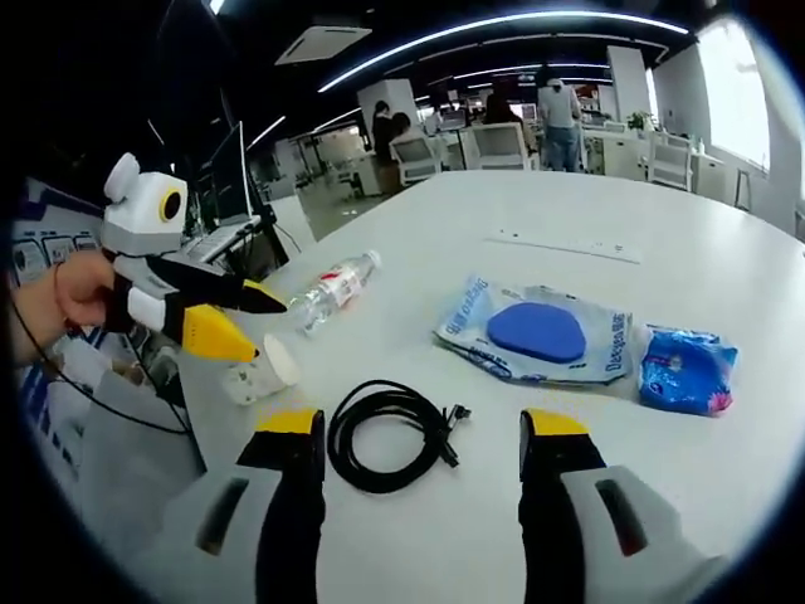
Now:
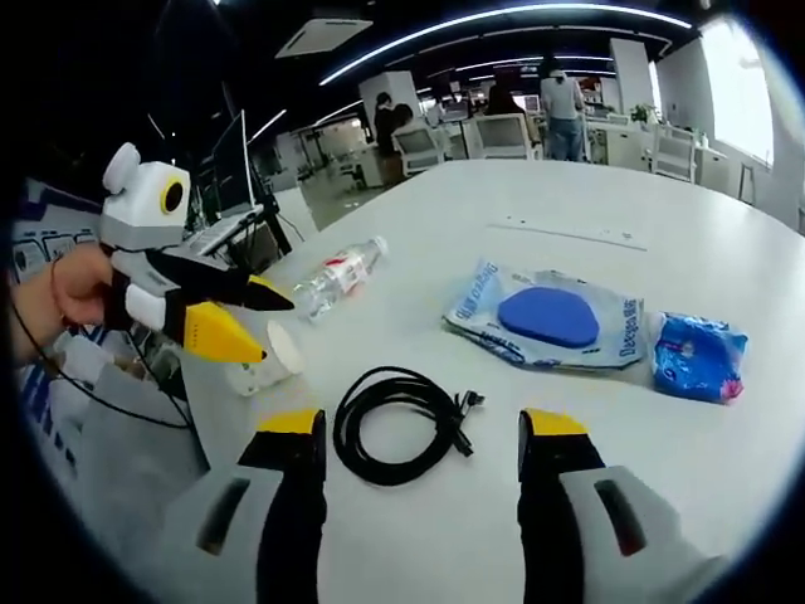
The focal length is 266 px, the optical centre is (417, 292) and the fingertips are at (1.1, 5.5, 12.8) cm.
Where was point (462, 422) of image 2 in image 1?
[449, 434]
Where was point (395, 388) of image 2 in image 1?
[386, 400]
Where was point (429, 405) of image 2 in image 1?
[418, 418]
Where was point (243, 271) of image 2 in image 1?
[239, 276]
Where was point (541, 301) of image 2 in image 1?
[530, 316]
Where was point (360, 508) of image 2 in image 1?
[353, 515]
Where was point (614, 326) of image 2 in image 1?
[601, 341]
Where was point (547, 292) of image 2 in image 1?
[536, 307]
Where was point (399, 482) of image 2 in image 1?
[389, 490]
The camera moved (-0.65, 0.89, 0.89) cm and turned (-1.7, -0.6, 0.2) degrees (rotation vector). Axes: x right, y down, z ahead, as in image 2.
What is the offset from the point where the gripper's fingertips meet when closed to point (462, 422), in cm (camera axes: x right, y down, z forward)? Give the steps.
In image 1: (449, 434)
Lens distortion: noticeable, but triangulation still works here
Without the rotation = (449, 434) rotated by (1.7, 0.6, -0.2) degrees = (452, 424)
Shift in x = 452 - 462 = -10 px
Pixels from centre = 452 - 417 = 35 px
Depth = (focal length * move right - pixels from centre * move ahead) / shift = (266 * (-0.65) - 35 * 0.89) / (-10) = (-172.9 - 31.15) / (-10) = -204.05 / (-10) = 20.4 cm
Right of the camera ≈ 3.8 cm
Down from the camera ≈ 11.0 cm
From the fingertips = (right, down, depth) - fingertips = (3.8, 11.0, 20.4) - (1.1, 5.5, 12.8) = (2.7, 5.5, 7.6) cm
Would closing now pinch that exact spot? no
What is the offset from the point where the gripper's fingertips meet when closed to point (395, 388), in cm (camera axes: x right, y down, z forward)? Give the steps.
In image 1: (386, 400)
Lens distortion: small
Without the rotation = (386, 400) rotated by (1.7, 0.6, -0.2) degrees = (390, 391)
Shift in x = 390 - 395 = -5 px, too small to triangulate
Depth ≈ 23.2 cm
Right of the camera ≈ -2.0 cm
Down from the camera ≈ 8.8 cm
From the fingertips = (right, down, depth) - fingertips = (-2.0, 8.8, 23.2) - (1.1, 5.5, 12.8) = (-3.1, 3.3, 10.4) cm
Would closing now pinch that exact spot? no
